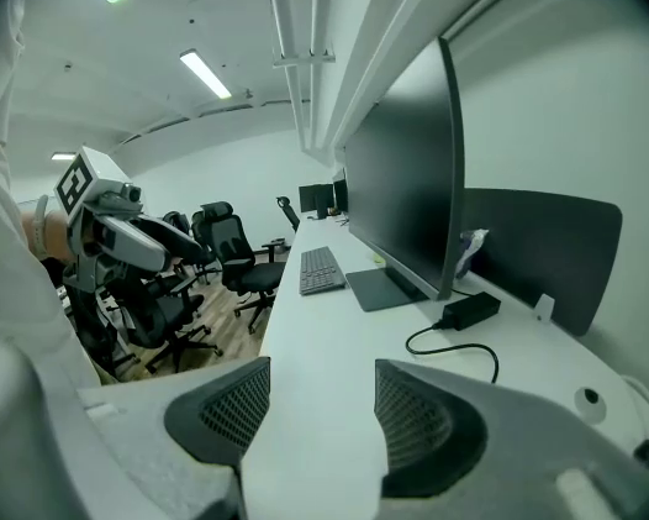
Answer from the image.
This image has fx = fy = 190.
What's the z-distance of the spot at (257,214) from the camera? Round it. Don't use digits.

three hundred seventy-nine centimetres

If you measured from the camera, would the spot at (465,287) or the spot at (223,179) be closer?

the spot at (465,287)

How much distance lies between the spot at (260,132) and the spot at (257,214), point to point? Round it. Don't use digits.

one hundred seventy-four centimetres

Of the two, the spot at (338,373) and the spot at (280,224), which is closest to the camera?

the spot at (338,373)

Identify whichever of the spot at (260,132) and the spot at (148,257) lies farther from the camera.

the spot at (260,132)

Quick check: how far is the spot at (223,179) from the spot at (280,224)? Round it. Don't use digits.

one hundred fifty-five centimetres

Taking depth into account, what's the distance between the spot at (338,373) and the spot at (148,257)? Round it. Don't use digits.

twenty-nine centimetres

